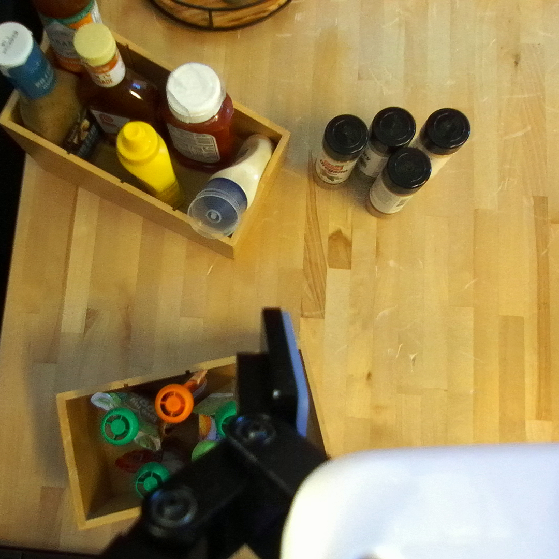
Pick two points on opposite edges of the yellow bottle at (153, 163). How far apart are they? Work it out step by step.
Real size ≈ 3.9 cm
Opposite edges: (137, 177), (167, 152)
Size in pixels = √((167 - 137)² + (177 - 152)²) = 39 px
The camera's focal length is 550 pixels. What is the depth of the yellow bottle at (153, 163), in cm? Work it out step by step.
Distance = focal length × real size / size in pixels = 550 × 3.9 / 39 = 55.0 cm
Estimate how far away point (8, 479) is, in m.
0.62
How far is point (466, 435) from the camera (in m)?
0.60
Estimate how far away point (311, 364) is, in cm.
62.4
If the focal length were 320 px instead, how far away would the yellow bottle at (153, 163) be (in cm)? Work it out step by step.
Distance = focal length × real size / size in pixels = 320 × 3.9 / 39 = 32.0 cm
